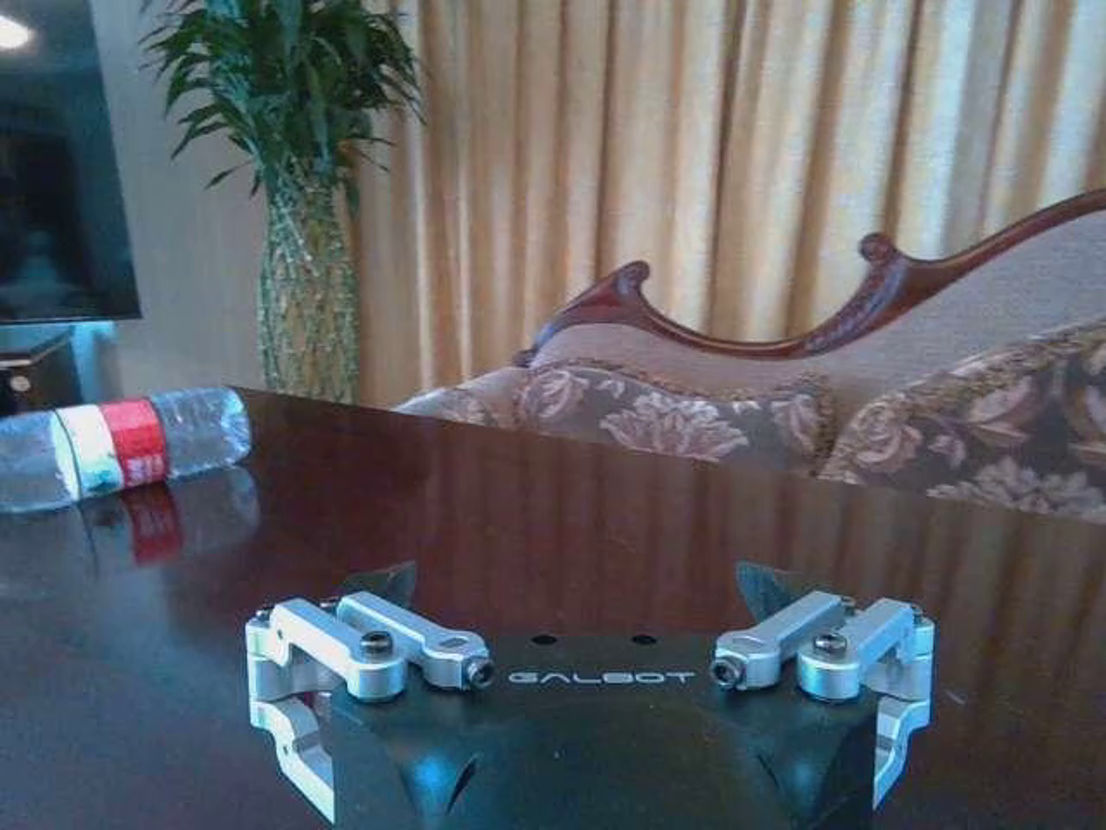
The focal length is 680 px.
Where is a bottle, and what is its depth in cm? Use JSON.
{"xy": [63, 457], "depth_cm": 44.5}
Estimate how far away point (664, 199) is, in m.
2.21
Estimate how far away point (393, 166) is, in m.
2.59
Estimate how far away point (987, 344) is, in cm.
136.0
